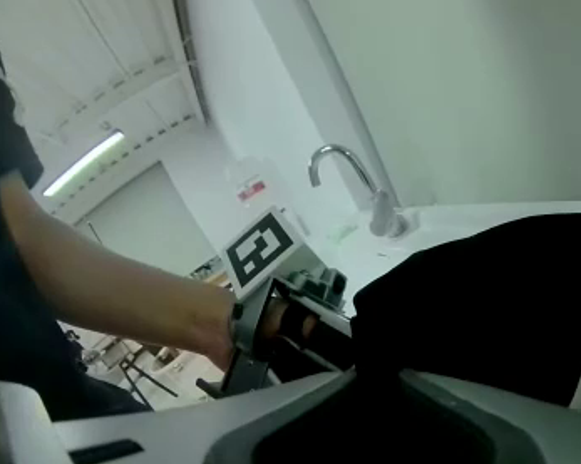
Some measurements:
In camera coordinates, the spot at x=241, y=139 has a depth of 2.25 metres.
Between the spot at x=339, y=208 and the spot at x=241, y=139, the distance is 1.59 metres.
Depth comparison of the spot at x=278, y=195 and the spot at x=203, y=228: the farther is the spot at x=203, y=228.
The spot at x=339, y=208 is at a depth of 0.96 metres.
Seen from the camera, the spot at x=303, y=87 lies further off than the spot at x=349, y=30 by about 0.14 metres.
The spot at x=245, y=203 lies at roughly 1.75 metres from the camera.
